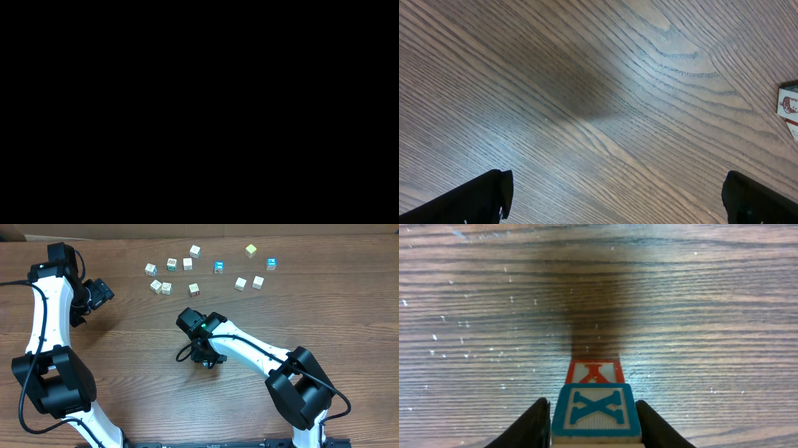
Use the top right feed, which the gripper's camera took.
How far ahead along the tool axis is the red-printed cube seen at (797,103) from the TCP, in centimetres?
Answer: 11.9 cm
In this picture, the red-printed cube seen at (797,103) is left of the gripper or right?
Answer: right
